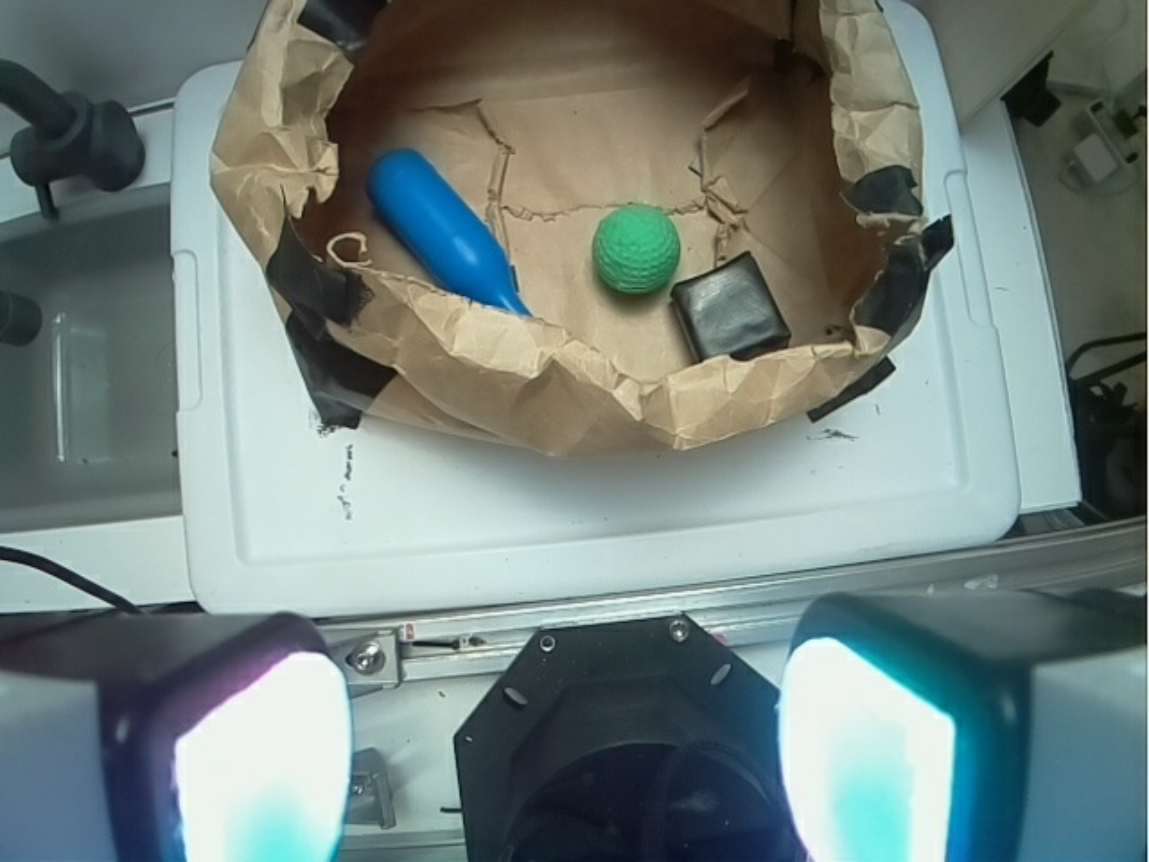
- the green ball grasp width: 4.0 cm
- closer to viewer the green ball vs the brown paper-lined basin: the brown paper-lined basin
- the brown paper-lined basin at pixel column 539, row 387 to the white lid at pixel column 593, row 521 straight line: 11.7 cm
